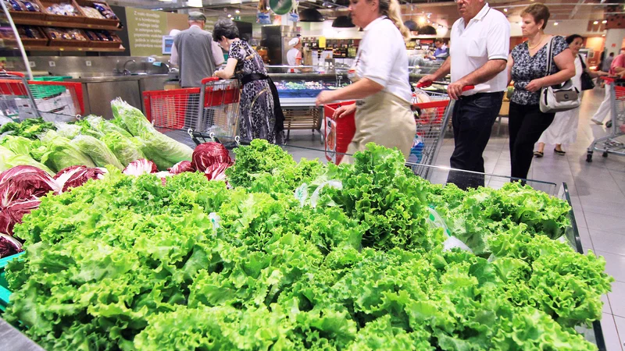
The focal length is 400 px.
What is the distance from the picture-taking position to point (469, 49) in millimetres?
2846

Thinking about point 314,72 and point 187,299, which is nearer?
point 187,299

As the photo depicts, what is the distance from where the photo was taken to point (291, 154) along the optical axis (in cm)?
212

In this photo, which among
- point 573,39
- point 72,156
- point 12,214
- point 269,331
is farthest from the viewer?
point 573,39

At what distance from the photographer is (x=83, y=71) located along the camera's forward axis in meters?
7.54

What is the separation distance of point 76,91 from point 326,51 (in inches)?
534

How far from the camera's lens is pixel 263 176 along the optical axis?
166cm

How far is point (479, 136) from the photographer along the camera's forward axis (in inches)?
119

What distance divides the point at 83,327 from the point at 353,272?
652 millimetres

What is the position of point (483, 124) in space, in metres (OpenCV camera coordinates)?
(1.29, -0.38, 2.97)

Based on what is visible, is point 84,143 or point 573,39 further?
point 573,39

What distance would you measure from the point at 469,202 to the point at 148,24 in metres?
9.75

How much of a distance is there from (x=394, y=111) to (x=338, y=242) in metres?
1.43

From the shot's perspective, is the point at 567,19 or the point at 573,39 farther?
the point at 567,19

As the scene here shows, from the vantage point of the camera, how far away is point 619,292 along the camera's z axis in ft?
8.96

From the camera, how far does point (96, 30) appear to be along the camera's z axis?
7781 millimetres

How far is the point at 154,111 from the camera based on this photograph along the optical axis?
156 inches

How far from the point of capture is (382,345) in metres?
0.79

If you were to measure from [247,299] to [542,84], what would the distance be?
11.1 ft

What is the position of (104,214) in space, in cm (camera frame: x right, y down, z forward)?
(-70, 13, 133)

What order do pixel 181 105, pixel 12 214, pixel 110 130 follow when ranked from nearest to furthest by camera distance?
pixel 12 214 < pixel 110 130 < pixel 181 105

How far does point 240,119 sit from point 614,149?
5730 mm

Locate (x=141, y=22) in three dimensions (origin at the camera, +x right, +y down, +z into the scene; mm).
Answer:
(-3972, -3556, 9172)
